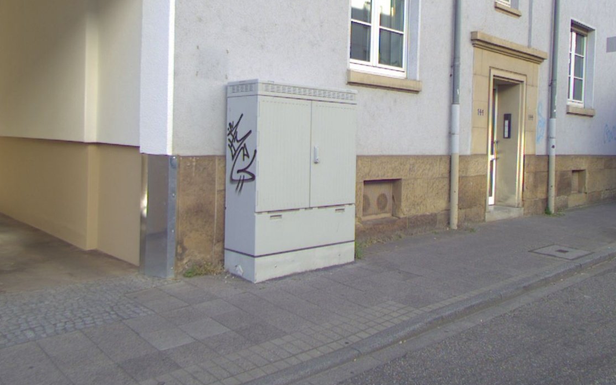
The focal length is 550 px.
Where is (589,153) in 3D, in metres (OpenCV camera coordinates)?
(6.19, -0.83, 12.10)

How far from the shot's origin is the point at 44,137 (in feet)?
24.0

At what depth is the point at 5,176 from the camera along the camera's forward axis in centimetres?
863

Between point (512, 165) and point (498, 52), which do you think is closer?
point (498, 52)

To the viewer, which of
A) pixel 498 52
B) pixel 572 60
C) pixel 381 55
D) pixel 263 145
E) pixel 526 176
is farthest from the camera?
pixel 572 60

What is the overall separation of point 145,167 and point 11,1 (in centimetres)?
464

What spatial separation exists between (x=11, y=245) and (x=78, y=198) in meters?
0.87

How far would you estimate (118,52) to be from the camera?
572 centimetres

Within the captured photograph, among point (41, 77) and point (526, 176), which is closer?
point (41, 77)

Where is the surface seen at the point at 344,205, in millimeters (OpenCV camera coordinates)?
(401, 131, 5965)

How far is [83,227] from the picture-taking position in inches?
254

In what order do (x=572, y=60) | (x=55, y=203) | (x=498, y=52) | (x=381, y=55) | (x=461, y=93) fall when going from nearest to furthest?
1. (x=55, y=203)
2. (x=381, y=55)
3. (x=461, y=93)
4. (x=498, y=52)
5. (x=572, y=60)

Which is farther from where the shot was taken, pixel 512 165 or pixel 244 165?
pixel 512 165

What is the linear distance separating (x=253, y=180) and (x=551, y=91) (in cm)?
783

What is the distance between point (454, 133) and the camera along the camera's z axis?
326 inches

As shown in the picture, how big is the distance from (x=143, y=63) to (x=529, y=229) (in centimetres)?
620

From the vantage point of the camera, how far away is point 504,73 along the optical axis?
938 centimetres

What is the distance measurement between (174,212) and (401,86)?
3.70 metres

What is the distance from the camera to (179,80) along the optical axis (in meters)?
5.05

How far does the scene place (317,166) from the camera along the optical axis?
5.63 metres

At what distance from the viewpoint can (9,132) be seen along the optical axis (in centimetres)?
820

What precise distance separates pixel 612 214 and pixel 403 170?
5.59 m

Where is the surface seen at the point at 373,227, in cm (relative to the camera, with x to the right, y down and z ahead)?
(85, 43, 718)
